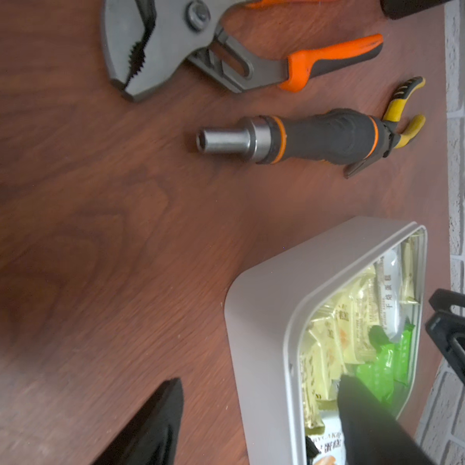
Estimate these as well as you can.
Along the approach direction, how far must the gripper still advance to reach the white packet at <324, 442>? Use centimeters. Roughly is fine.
4
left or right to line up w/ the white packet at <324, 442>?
right
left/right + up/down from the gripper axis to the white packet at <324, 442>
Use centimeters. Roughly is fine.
right: 4, down: 12
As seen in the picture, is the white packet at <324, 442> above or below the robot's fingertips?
below
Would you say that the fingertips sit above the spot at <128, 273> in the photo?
no
